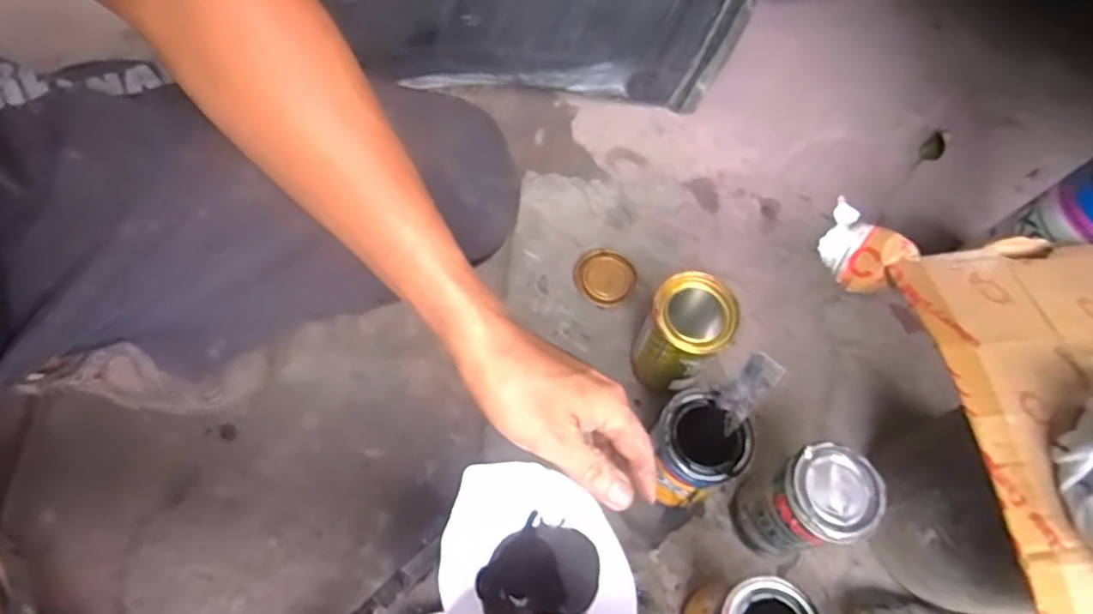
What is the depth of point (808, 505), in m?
0.519
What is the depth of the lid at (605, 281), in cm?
70.1
